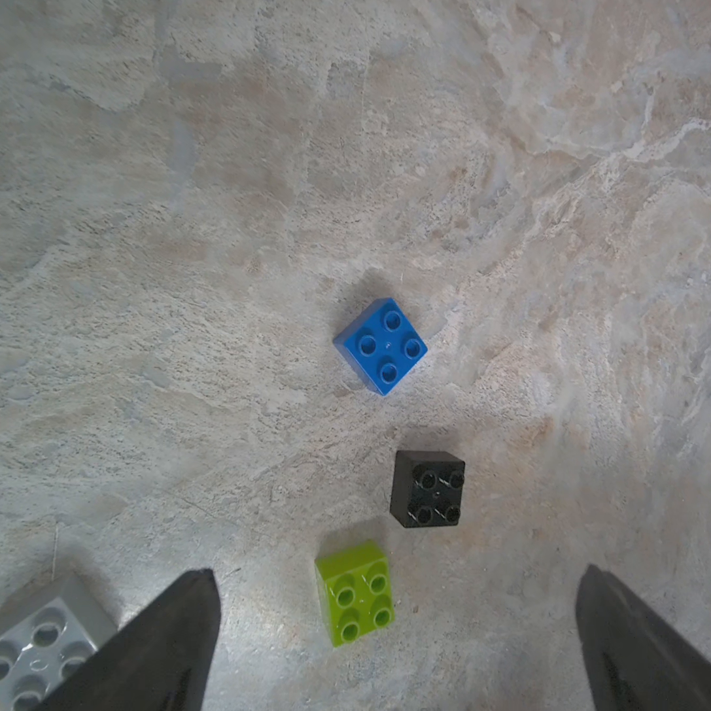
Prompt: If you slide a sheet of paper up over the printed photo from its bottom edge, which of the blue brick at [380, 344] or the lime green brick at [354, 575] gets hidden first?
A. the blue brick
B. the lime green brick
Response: B

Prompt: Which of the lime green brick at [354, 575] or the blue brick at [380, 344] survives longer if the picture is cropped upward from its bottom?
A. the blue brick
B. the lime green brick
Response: A

